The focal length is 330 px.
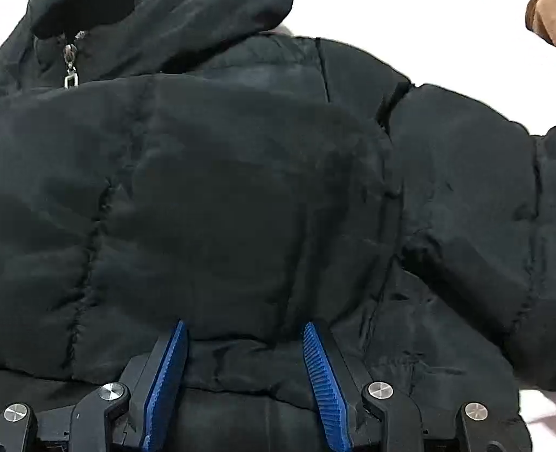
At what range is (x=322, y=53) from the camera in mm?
172

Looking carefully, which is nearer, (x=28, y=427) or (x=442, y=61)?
(x=28, y=427)

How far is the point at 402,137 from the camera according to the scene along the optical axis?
14.6cm

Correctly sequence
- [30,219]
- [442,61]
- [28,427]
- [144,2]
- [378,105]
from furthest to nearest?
[442,61] → [144,2] → [378,105] → [30,219] → [28,427]

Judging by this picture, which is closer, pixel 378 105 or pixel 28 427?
pixel 28 427

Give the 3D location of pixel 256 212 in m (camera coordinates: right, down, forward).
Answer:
(-0.008, -0.005, 0.128)

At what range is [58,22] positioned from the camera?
0.542 feet

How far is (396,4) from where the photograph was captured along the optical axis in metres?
0.33

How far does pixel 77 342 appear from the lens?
104 millimetres

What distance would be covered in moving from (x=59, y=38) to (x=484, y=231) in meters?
0.28

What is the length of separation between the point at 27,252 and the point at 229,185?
0.09m

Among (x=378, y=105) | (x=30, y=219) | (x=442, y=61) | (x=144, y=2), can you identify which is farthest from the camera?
(x=442, y=61)

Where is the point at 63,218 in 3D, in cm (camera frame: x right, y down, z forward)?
(-8.8, -0.4, 11.6)

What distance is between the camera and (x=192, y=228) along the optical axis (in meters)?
0.12

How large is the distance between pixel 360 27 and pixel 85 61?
248mm

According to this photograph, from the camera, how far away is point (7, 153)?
11.1cm

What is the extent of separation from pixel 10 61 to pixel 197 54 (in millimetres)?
166

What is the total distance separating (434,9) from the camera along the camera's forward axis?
0.34 meters

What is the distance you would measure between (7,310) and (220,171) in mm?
107

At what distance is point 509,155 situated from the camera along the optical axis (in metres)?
0.12

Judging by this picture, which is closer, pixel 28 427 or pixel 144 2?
pixel 28 427

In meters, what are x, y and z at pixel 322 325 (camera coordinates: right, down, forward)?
(0.016, 0.035, 0.114)

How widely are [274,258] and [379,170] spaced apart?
2.53 inches
